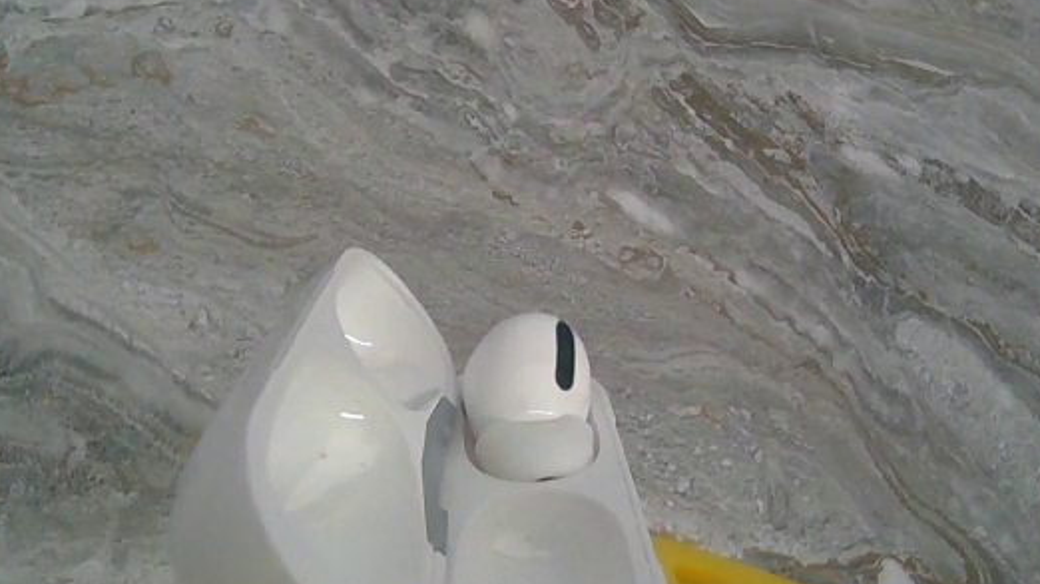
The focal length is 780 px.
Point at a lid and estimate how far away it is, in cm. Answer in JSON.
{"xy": [305, 531], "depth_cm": 5.7}
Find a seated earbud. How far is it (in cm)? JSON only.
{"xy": [526, 377], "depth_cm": 8.2}
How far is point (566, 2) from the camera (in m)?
0.381
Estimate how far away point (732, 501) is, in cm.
28.9
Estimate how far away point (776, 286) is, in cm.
34.7
